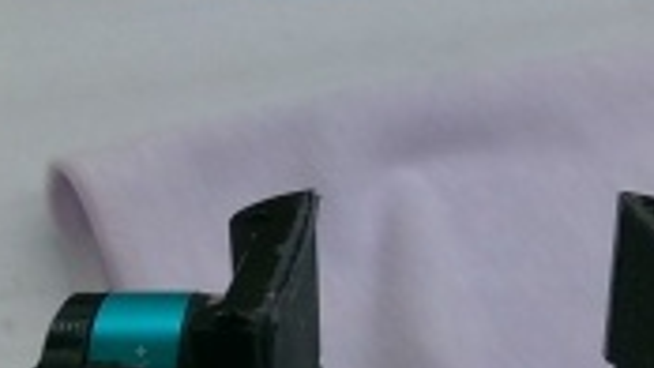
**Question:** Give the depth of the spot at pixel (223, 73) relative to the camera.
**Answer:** about 26.5 cm

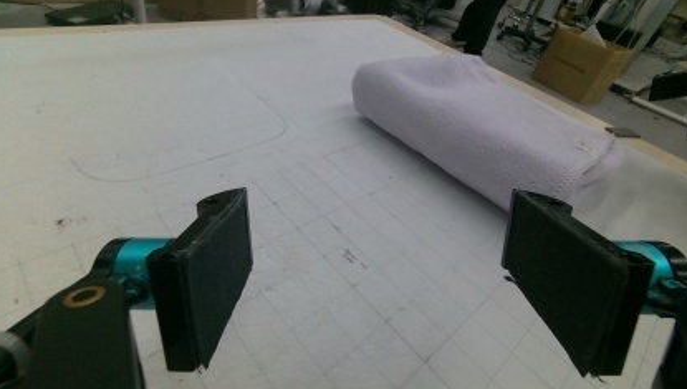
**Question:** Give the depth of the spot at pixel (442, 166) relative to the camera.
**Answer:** about 26.5 cm

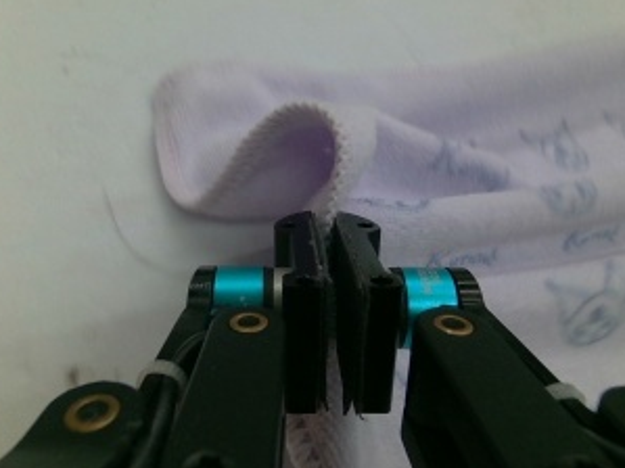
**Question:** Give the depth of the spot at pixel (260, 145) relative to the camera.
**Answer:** about 12.7 cm

